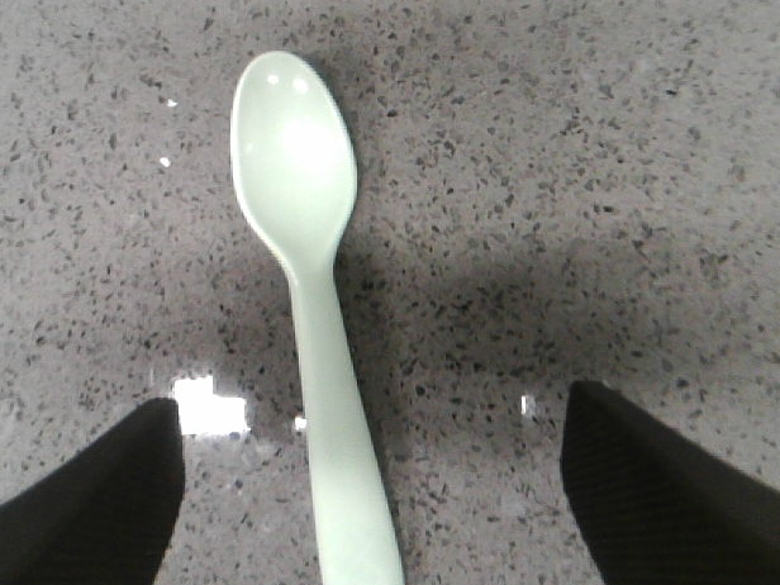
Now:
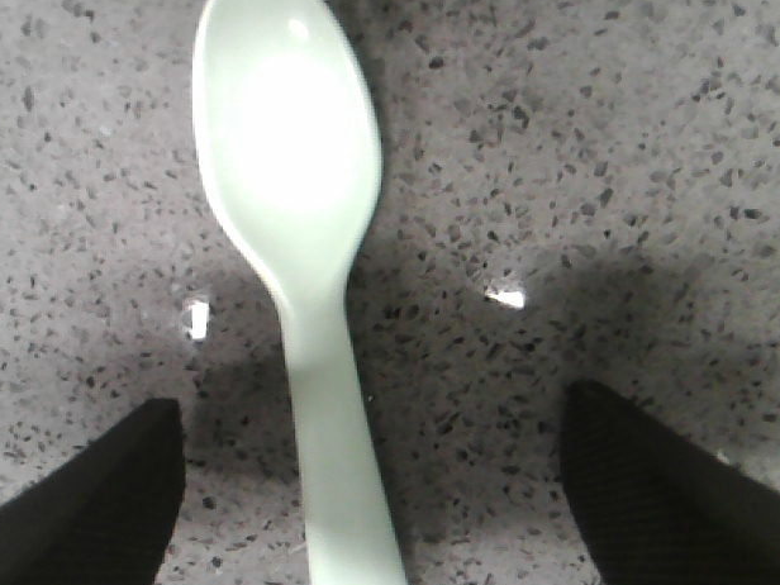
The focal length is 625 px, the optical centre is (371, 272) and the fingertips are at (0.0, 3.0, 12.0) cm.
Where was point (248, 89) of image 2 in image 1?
[268, 129]
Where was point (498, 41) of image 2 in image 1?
[432, 99]
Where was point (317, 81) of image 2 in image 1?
[313, 124]
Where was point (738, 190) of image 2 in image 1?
[598, 193]
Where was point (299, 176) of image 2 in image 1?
[301, 185]
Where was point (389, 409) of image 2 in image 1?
[367, 357]
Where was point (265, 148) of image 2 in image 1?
[278, 167]
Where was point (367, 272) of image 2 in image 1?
[349, 257]
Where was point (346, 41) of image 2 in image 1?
[332, 99]
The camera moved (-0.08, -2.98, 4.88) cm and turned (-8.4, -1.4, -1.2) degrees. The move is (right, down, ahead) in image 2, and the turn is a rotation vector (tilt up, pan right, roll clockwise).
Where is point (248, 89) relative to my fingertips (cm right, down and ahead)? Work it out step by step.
In image 1: (268, 129)
Lens distortion: small
Without the rotation = (268, 129) rotated by (8.4, 1.4, 1.2) degrees = (283, 27)
Disparity in y = 27 - 89 = -62 px
Pixels from centre = 27 - 272 = -245 px
Depth = (focal length * move down - pixels from centre * move ahead) / disparity = (625 * (-2.98) - (-245) * 4.88) / (-62) = (-1862.5 - (-1195.6)) / (-62) = -666.9 / (-62) = 10.8 cm
Right of the camera = (x - centre x) * depth / focal length = (248 - 371) * 10.8 / 625 = -2.1 cm
Down from the camera = (y - centre y) * depth / focal length = (89 - 272) * 10.8 / 625 = -3.2 cm
From the fingertips = (right, down, depth) - fingertips = (-2.1, -3.2, 10.8) - (0.0, 3.0, 12.0) = (-2.1, -6.2, -1.2) cm
Between the fingers? no
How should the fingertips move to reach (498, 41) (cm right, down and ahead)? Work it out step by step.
In image 1: (432, 99)
Lens distortion: small
Without the rotation = (432, 99) rotated by (8.4, 1.4, 1.2) degrees = (456, -4)
Disparity in y = -4 - 41 = -45 px
Pixels from centre = -4 - 272 = -276 px
Depth = (focal length * move down - pixels from centre * move ahead) / disparity = (625 * (-2.98) - (-276) * 4.88) / (-45) = (-1862.5 - (-1346.88)) / (-45) = -515.62 / (-45) = 11.5 cm
Right of the camera = (x - centre x) * depth / focal length = (498 - 371) * 11.5 / 625 = 2.3 cm
Down from the camera = (y - centre y) * depth / focal length = (41 - 272) * 11.5 / 625 = -4.3 cm
From the fingertips = (right, down, depth) - fingertips = (2.3, -4.3, 11.5) - (0.0, 3.0, 12.0) = (2.3, -7.3, -0.5) cm
Between the fingers? no
